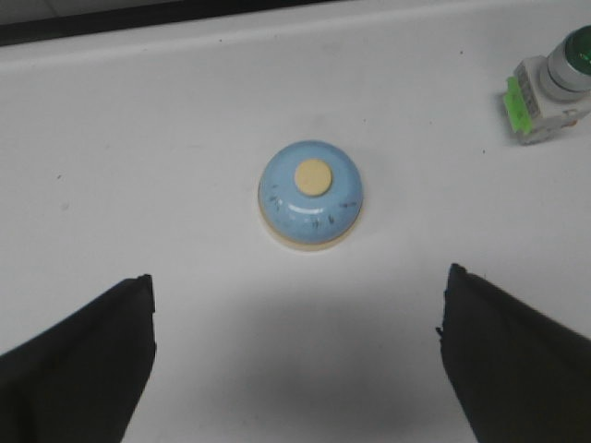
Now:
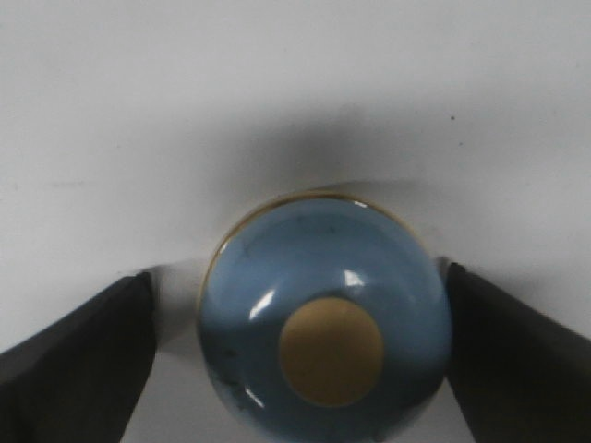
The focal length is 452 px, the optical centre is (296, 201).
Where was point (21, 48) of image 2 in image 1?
[177, 92]
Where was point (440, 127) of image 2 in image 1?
[363, 124]
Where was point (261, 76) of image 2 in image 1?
[283, 103]
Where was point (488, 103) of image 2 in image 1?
[385, 115]
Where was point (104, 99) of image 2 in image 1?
[213, 112]
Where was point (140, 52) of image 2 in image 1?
[230, 94]
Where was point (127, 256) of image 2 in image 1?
[220, 178]
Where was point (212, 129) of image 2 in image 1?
[261, 125]
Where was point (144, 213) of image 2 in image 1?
[228, 160]
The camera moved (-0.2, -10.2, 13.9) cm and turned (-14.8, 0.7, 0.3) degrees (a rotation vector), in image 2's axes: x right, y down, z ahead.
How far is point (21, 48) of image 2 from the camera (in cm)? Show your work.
Match in image 1: (177, 92)
Lens distortion: small
Without the rotation = (177, 92) rotated by (14.8, -0.7, -0.3) degrees = (157, -43)
Parallax in x = 157 - 21 = 136 px
Pixels from centre = 157 - 296 = -139 px
Depth = (focal length × move right - pixels from centre × move ahead) / parallax = (452 × (-0.2) - (-139) × 13.9) / 136 = (-90.4 - (-1932.1)) / 136 = 1841.7 / 136 = 13.5 cm
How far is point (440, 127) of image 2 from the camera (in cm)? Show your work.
Match in image 1: (363, 124)
Lens distortion: small
Without the rotation = (363, 124) rotated by (14.8, -0.7, -0.3) degrees = (362, -5)
Parallax in y = -5 - 127 = -132 px
Pixels from centre = -5 - 201 = -206 px
Depth = (focal length × move down - pixels from centre × move ahead) / parallax = (452 × (-10.2) - (-206) × 13.9) / (-132) = (-4610.4 - (-2863.4)) / (-132) = -1747 / (-132) = 13.2 cm
